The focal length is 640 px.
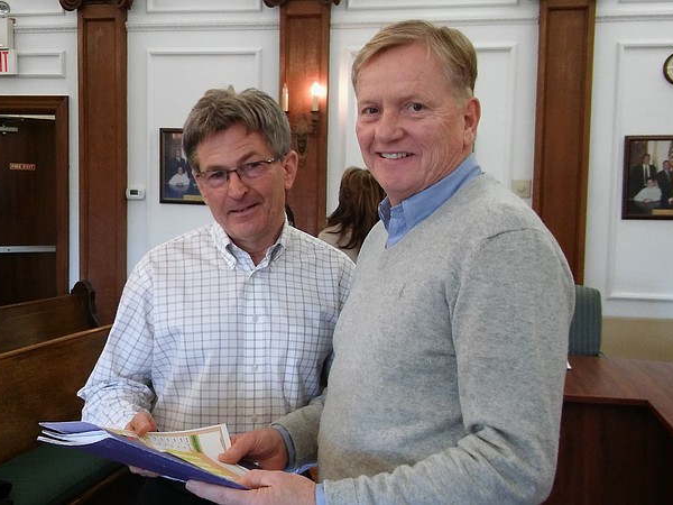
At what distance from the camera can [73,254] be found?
5248 mm

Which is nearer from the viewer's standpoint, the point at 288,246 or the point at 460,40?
the point at 460,40

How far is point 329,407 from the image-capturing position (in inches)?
46.1

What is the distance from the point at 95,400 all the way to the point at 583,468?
83.8 inches

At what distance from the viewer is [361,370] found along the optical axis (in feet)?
3.46

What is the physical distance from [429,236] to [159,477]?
0.78 meters

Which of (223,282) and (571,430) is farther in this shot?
(571,430)

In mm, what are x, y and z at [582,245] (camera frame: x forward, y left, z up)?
(4743, -1789, 53)

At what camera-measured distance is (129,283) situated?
1.48 meters

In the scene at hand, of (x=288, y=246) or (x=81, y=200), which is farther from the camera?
(x=81, y=200)

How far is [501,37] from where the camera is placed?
4756 mm

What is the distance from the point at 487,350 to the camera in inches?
34.7

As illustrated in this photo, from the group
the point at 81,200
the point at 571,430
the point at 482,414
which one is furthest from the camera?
the point at 81,200

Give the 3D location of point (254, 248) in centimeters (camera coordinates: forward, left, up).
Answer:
(150, 20, 1)

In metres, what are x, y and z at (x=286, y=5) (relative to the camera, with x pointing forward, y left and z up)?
(4.84, 0.38, 1.88)

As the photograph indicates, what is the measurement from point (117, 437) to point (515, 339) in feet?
1.95

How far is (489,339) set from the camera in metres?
0.88

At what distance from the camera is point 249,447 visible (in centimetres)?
123

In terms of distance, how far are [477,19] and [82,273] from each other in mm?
3666

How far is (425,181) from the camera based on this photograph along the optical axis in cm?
108

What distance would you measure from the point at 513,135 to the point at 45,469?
12.4 ft

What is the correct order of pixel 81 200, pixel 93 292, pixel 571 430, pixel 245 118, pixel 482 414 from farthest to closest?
1. pixel 81 200
2. pixel 93 292
3. pixel 571 430
4. pixel 245 118
5. pixel 482 414

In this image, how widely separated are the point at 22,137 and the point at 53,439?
564 centimetres
